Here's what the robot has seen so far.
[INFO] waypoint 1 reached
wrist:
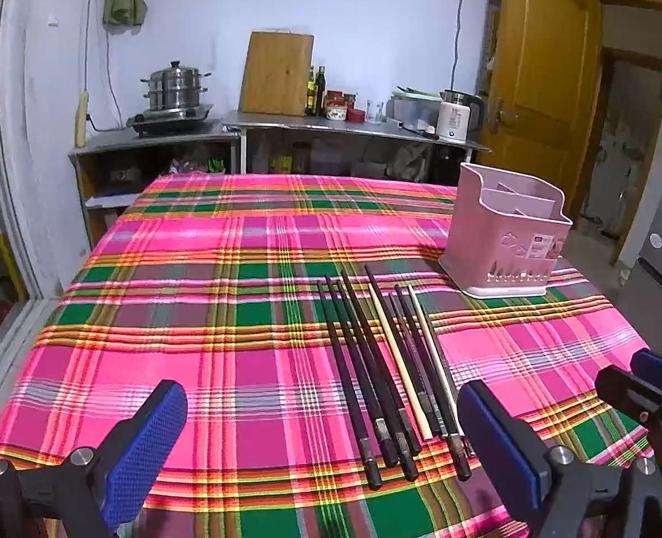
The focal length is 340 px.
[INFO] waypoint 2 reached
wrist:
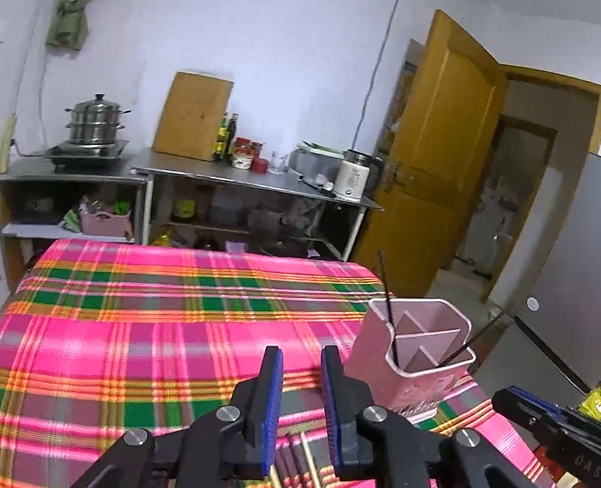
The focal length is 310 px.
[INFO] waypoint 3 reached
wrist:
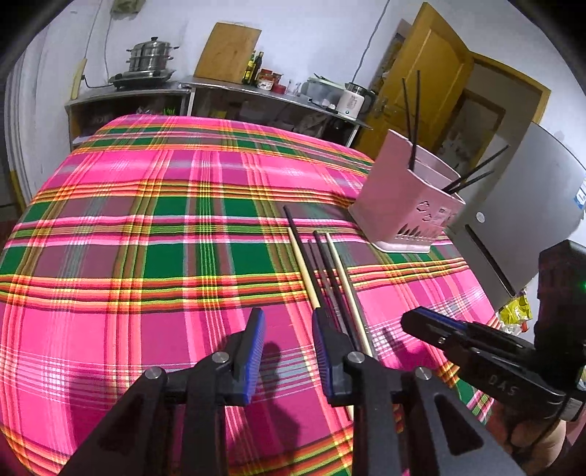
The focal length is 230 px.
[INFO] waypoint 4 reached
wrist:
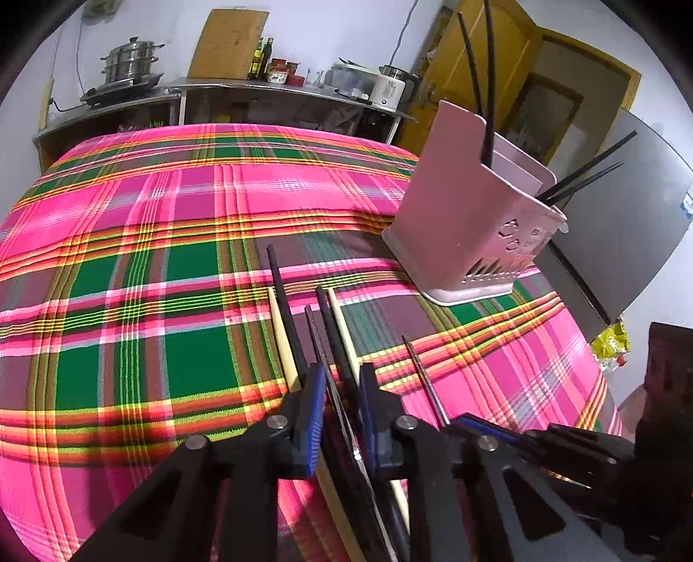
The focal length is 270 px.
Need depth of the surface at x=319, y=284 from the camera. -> 179 millimetres.
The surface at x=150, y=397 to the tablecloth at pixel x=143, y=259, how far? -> 100 millimetres.
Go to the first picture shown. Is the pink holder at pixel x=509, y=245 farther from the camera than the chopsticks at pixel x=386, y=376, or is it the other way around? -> The pink holder.
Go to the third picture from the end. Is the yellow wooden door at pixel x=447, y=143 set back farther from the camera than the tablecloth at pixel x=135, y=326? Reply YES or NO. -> YES.
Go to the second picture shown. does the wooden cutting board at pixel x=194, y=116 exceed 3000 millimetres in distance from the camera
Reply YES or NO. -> NO.
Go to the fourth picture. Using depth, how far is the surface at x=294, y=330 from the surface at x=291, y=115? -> 1487 millimetres.
